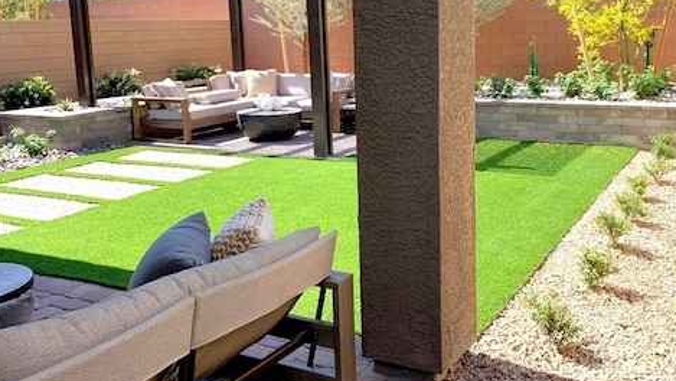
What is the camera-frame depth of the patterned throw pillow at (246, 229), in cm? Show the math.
Edges: (211, 245), (274, 220)
Physical size across the view ≈ 30.5 cm
Size in the image = √((274 - 211)² + (245 - 220)²) = 68 px
Focal length ≈ 690 px
Depth = focal length × physical size / size in the image = 690 × 30.5 / 68 = 309.5 cm
